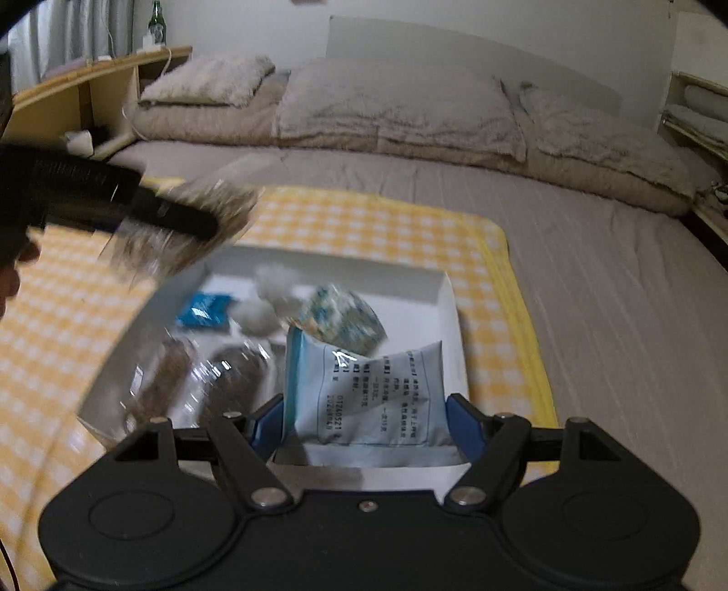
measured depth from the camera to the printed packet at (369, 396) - 13 centimeters
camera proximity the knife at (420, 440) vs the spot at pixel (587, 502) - No knife in this image
